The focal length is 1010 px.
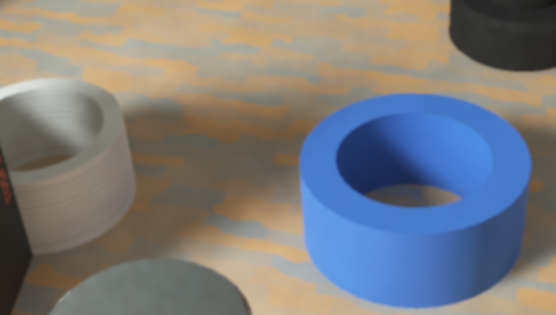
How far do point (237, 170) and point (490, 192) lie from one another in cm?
16.0

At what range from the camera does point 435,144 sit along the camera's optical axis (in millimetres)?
537

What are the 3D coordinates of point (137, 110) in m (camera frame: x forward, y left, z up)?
(0.631, 0.087, 0.029)

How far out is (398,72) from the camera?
2.119ft

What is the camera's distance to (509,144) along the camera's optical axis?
19.76 inches

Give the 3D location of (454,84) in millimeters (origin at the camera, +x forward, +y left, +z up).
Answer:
(631, -109, 45)

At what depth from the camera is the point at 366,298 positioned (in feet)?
1.605

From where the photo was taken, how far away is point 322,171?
0.494 meters

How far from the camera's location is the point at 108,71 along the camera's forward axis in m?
0.669

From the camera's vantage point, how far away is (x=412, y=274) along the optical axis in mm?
471

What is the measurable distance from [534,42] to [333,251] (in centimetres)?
21.8

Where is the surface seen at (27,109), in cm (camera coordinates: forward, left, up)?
(57.6, 14.2, 2.7)

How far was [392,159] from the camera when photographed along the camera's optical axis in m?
0.546

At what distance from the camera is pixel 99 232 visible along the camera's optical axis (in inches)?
21.22
